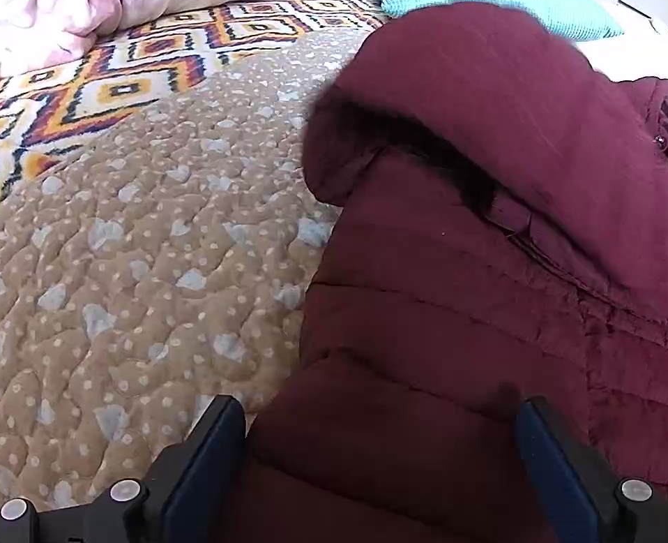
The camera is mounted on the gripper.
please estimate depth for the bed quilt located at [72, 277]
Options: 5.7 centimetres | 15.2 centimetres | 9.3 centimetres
15.2 centimetres
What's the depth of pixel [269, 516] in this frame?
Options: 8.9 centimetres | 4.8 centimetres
8.9 centimetres
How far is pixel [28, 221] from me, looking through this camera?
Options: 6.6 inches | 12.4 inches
6.6 inches
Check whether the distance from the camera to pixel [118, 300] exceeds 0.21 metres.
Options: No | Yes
No
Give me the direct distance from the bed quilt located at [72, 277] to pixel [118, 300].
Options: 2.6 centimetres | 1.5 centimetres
2.6 centimetres
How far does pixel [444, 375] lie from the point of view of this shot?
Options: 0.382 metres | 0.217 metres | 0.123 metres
0.123 metres
